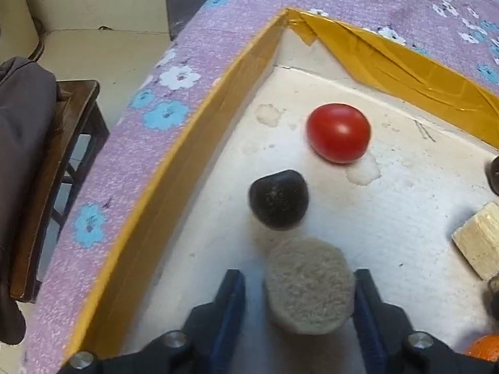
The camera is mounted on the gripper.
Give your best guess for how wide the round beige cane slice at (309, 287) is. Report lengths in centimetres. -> 2.9
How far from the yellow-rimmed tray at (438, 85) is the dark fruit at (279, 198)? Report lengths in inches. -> 5.0
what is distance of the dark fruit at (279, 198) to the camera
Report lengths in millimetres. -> 130
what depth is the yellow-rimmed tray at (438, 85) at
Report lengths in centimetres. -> 17.8
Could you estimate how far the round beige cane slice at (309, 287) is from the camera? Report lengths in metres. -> 0.101
